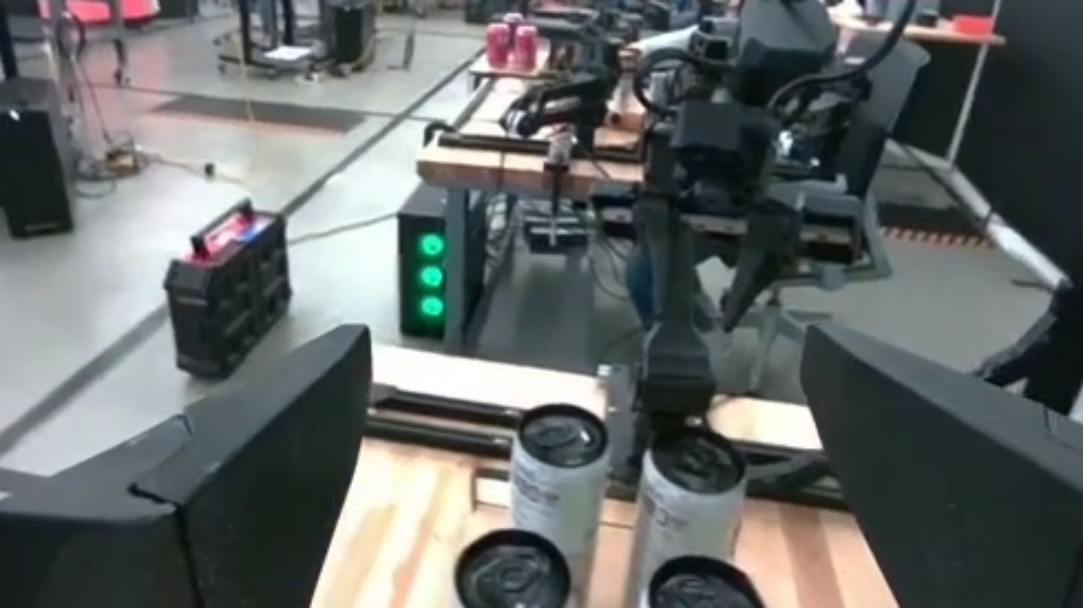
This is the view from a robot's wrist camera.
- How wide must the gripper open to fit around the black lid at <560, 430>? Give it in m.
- 0.051 metres
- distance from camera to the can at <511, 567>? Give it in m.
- 0.328 metres
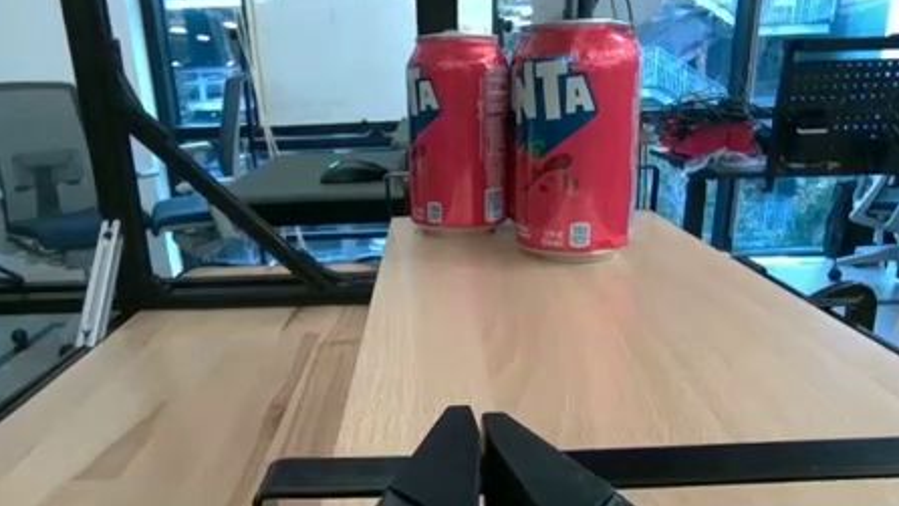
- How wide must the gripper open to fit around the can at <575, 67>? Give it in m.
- 0.064 metres
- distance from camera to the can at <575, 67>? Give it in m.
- 0.321 metres
